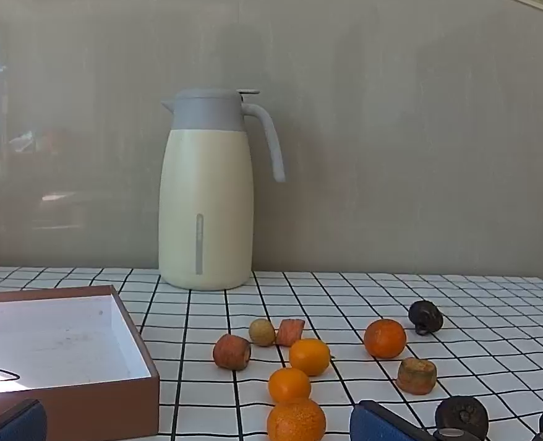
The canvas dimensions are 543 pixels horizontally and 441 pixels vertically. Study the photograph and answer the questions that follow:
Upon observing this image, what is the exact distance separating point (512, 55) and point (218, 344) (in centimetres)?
76.9

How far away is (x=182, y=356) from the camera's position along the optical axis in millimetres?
413

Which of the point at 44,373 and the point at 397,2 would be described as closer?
the point at 44,373

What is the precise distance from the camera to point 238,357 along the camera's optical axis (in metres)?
0.39

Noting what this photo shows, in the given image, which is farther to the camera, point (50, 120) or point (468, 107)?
point (468, 107)

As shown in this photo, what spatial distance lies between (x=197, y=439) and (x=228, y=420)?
3.4 cm

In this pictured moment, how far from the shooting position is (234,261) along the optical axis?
622 millimetres

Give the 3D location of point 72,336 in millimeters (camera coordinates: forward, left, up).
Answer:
(424, 199, -114)

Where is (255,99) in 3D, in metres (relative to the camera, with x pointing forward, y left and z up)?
(0.721, 0.022, 0.192)

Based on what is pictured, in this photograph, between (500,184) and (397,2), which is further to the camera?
(500,184)

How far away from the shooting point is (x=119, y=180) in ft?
2.33

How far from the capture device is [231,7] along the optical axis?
697 millimetres

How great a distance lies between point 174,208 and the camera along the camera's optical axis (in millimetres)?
603

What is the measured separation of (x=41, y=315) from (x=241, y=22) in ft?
1.76

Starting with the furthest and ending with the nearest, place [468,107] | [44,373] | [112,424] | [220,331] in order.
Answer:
[468,107]
[220,331]
[44,373]
[112,424]

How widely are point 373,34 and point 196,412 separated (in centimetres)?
65.9

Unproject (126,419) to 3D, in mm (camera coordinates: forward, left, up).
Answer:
(271, 93, -129)

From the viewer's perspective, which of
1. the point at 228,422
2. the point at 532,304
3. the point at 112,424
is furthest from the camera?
the point at 532,304

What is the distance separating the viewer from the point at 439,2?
2.412 feet

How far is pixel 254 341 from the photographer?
1.459 feet

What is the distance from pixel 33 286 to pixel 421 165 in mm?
647

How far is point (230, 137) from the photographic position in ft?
1.98

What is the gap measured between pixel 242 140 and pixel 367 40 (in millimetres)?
303
